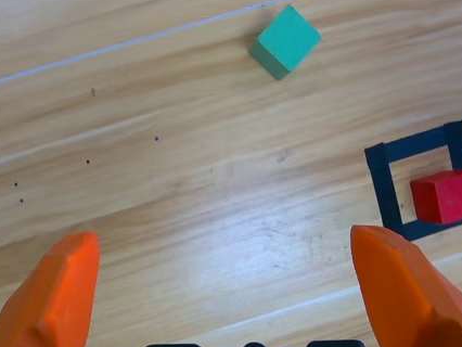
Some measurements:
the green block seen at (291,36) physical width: 5.2 cm.
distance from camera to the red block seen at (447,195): 37.8 cm.
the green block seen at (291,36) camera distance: 35.3 cm.
